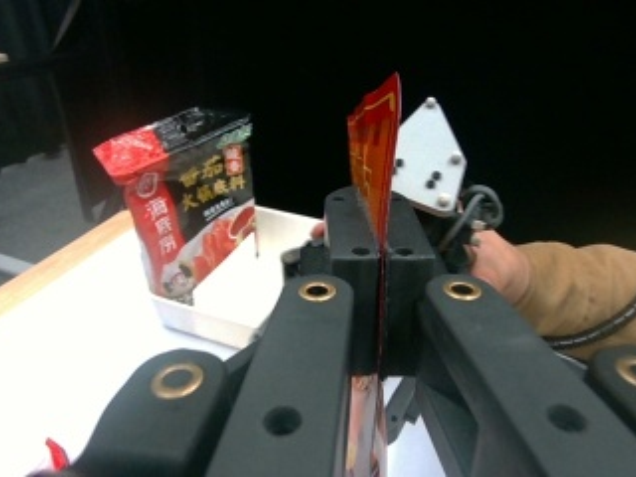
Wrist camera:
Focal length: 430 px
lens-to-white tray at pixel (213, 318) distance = 42cm
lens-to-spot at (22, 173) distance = 229cm
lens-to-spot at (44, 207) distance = 199cm
